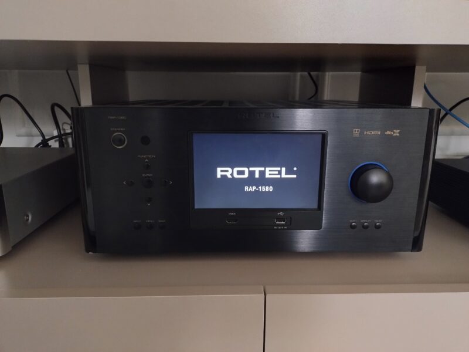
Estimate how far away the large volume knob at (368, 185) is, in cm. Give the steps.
Edge pixels: (349, 183), (393, 183)
True size ≈ 5.3 cm
Apparent size = 393 - 349 = 44 px
Focal length ≈ 340 px
Depth = focal length · true size / apparent size = 340 · 5.3 / 44 = 41.0 cm
